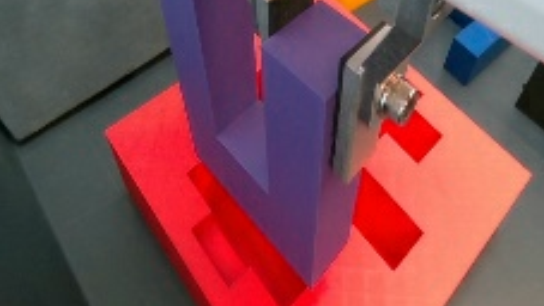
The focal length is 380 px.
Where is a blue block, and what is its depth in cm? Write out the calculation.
Pixel: (475, 49)
Endpoints: (457, 35), (488, 66)
Apparent span = sqrt((488 - 457)^2 + (66 - 35)^2) = 44 px
Physical span: about 4.7 cm
Depth = focal length * physical span / apparent span = 380 * 4.7 / 44 = 40.6 cm
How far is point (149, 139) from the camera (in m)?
0.274
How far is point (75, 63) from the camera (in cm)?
34.6
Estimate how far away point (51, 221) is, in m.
0.301
